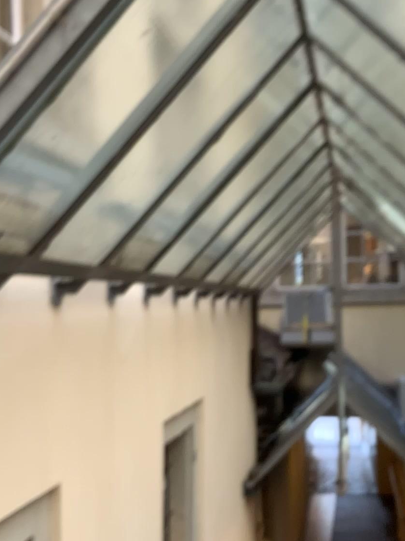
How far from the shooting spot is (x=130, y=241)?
292 cm

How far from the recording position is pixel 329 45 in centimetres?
258

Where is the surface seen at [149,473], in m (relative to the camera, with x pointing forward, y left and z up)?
(4.02, 0.28, -1.05)

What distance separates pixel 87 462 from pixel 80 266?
0.90 meters

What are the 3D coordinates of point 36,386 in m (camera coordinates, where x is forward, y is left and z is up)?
(2.66, 0.56, -0.39)

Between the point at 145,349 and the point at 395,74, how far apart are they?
217 centimetres

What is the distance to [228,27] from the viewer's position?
7.05 ft

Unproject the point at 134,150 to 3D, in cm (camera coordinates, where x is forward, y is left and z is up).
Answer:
(235, 20, 35)

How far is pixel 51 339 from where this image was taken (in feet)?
9.16

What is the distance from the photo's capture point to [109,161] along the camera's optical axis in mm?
2215

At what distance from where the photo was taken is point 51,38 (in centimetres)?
158

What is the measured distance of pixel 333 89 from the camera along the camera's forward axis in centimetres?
294

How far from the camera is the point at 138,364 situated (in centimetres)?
389

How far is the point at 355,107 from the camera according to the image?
286cm
